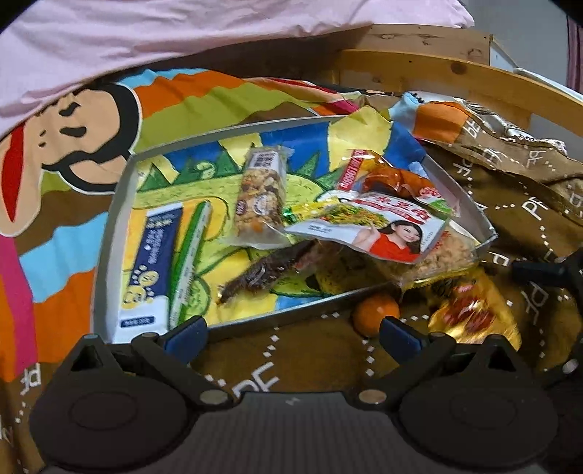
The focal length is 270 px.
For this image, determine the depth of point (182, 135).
Somewhere near 327 mm.

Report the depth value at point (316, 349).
It's roughly 174 mm from the lens.

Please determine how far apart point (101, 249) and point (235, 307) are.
140 mm

